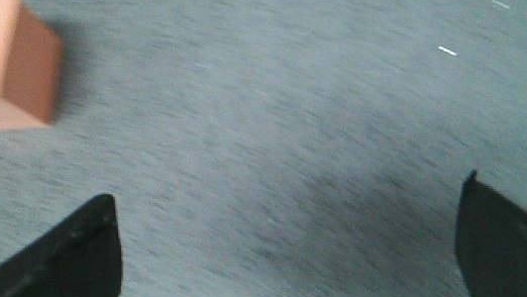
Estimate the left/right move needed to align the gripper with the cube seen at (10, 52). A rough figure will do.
It's 15 cm to the left.
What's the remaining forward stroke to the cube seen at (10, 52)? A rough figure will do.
I'd say 16 cm.
